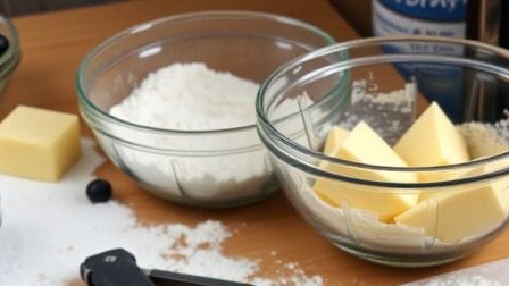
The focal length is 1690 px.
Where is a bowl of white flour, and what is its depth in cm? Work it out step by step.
Location: (192, 102)
Opposite edges: (101, 144), (327, 35)
Span in pixels = √((327 − 101)² + (144 − 35)²) = 251 px
Actual span ≈ 14.9 cm
Depth = focal length × actual span / span in pixels = 1690 × 14.9 / 251 = 100.3 cm
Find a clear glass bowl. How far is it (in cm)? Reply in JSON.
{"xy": [390, 104], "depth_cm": 100.5}
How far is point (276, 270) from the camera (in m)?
0.932
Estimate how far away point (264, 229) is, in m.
0.963
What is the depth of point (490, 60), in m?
0.972
